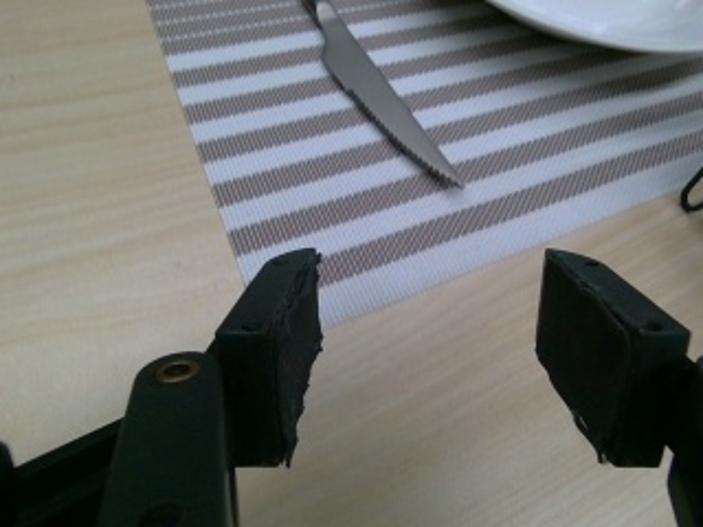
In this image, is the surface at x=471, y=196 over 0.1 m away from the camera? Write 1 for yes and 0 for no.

1

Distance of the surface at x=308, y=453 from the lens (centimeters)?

14.4 cm

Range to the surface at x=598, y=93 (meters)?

0.236 m

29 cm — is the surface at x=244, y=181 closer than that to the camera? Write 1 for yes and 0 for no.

1

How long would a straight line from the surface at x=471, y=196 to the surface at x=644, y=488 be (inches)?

4.8 in

